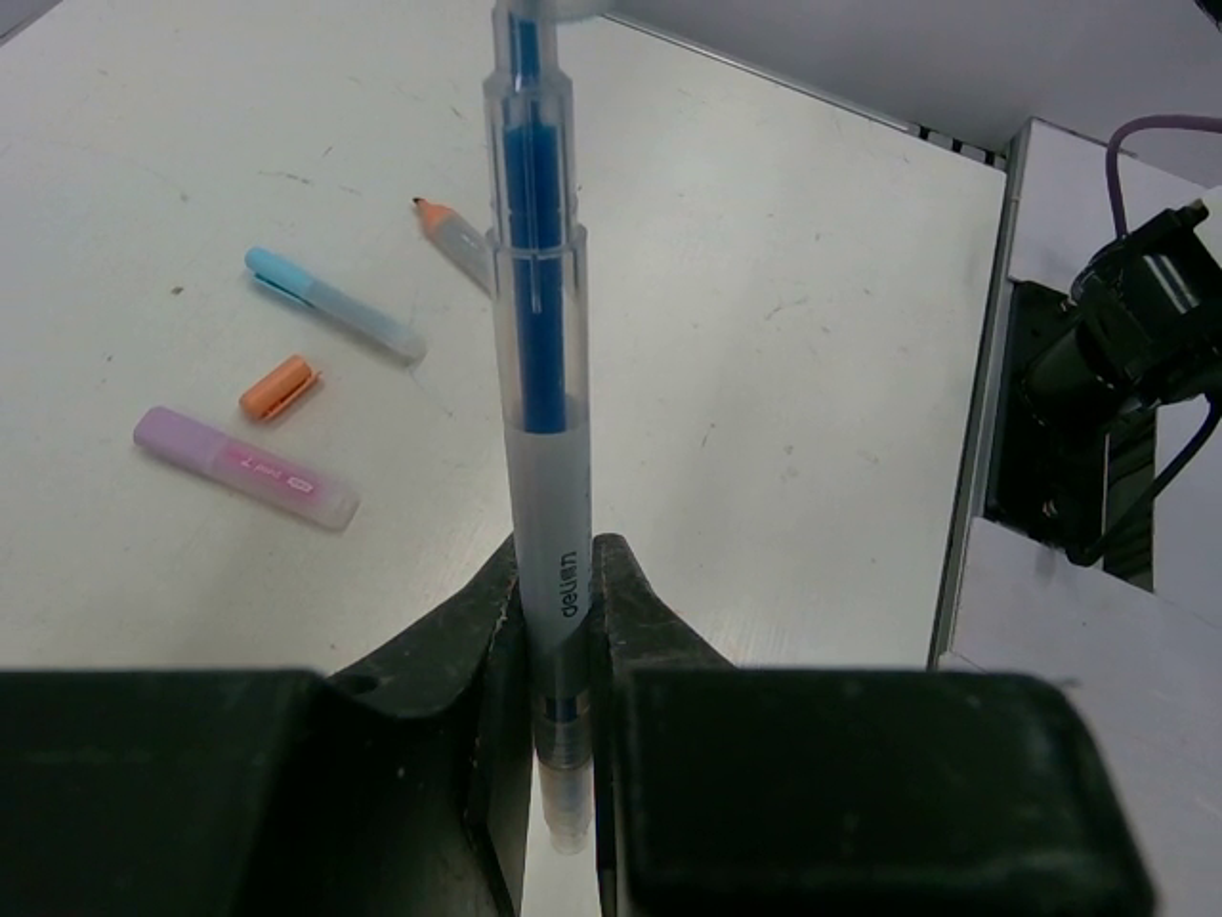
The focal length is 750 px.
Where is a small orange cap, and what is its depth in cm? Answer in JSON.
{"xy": [294, 377], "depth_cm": 40.9}
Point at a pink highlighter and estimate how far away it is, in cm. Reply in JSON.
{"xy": [188, 444], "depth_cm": 38.5}
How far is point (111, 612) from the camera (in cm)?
35.8
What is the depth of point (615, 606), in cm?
10.2
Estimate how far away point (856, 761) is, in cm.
3.2
